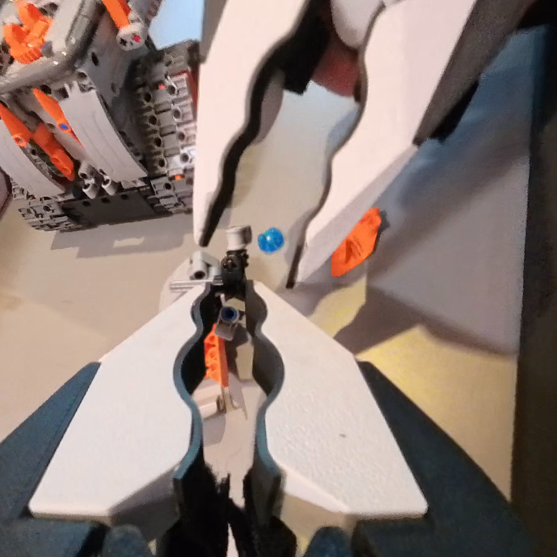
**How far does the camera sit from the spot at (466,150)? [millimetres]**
245 mm

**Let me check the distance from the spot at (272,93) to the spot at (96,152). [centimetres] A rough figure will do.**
11 cm

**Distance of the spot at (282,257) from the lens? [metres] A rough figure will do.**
0.24 m

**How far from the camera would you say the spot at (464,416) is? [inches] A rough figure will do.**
7 in

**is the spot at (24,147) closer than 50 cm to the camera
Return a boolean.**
true

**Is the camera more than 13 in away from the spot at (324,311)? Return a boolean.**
false

